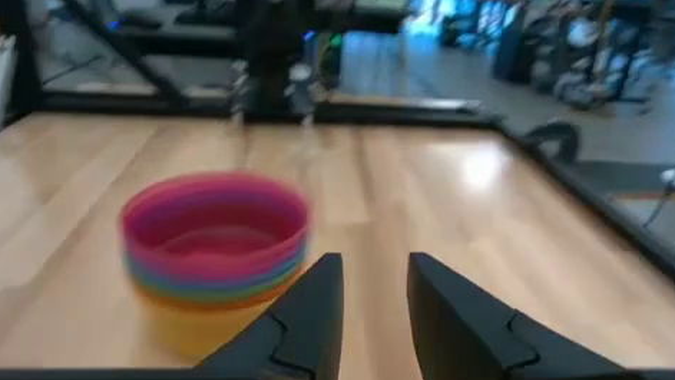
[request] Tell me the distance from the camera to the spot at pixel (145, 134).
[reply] I'd estimate 62.6 centimetres.
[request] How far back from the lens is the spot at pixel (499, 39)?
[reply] 410.5 centimetres or so.
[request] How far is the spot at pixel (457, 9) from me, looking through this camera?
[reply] Looks like 439.6 centimetres.
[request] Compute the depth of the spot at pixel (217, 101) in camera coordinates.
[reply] Depth: 71.3 centimetres.
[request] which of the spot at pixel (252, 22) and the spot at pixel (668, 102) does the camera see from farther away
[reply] The spot at pixel (668, 102), it's more distant.
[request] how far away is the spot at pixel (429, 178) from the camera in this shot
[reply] About 56.1 centimetres from the camera.
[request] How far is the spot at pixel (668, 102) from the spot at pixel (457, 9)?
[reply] approx 200.7 centimetres
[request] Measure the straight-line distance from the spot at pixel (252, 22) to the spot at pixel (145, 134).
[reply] Close to 22.4 centimetres.
